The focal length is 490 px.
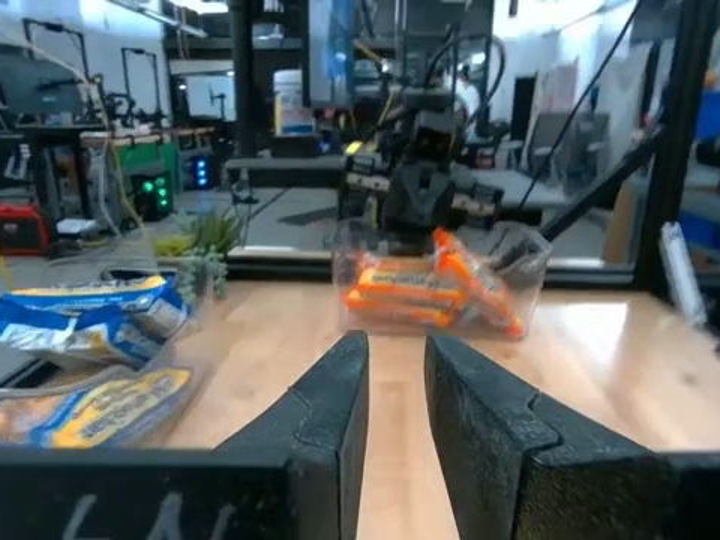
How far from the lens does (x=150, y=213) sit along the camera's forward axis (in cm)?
472.4

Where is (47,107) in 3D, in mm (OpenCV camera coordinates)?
(-2400, -1249, 3671)

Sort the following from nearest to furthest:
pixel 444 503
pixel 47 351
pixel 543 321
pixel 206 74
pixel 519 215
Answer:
pixel 444 503, pixel 47 351, pixel 543 321, pixel 519 215, pixel 206 74

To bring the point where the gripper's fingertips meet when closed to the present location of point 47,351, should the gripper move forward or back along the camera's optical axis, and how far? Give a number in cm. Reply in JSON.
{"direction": "forward", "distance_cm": 26.7}

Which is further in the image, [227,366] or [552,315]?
[552,315]

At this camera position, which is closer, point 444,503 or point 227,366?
point 444,503

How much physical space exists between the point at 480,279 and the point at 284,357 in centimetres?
23.7

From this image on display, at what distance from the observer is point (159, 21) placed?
16.484ft

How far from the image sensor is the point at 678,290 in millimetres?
654

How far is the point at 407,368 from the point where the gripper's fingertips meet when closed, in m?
0.40

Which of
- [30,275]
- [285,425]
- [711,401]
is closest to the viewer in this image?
[285,425]

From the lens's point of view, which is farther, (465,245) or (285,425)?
(465,245)

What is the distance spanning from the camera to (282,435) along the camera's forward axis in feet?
0.20

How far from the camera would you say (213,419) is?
407 mm

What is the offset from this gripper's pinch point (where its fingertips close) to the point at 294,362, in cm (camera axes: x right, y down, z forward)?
(-7.6, 7.5, 39.3)

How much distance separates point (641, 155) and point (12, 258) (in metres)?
4.19

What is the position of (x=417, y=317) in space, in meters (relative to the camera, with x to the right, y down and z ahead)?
(0.068, 0.056, 0.574)

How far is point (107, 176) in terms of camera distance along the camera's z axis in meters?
4.26

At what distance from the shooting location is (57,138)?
377.7 cm

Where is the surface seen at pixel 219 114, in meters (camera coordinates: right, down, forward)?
(-1.587, -1.755, 5.476)

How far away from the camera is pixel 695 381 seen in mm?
481

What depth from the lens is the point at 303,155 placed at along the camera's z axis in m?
1.14

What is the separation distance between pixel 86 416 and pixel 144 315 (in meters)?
0.09

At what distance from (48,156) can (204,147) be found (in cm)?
194.5

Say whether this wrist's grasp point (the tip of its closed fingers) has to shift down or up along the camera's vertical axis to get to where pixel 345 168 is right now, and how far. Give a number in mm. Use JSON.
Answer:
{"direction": "up", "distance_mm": 135}

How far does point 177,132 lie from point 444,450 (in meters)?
5.50

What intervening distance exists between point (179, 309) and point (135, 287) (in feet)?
0.14
